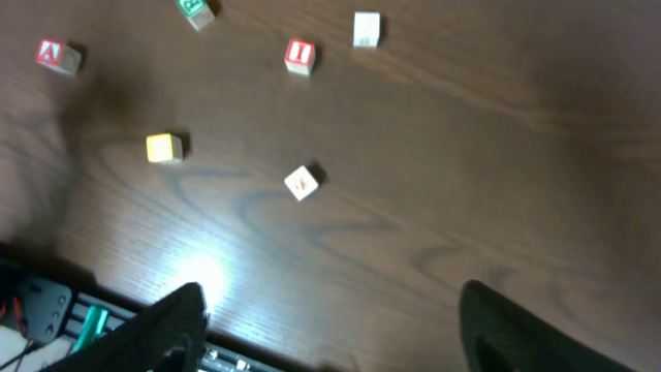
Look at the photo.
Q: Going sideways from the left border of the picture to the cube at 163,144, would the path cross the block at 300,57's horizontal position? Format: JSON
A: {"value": "no"}
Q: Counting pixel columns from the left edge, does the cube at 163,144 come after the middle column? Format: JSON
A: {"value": "no"}
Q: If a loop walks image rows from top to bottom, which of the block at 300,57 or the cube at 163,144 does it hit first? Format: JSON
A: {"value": "the block"}
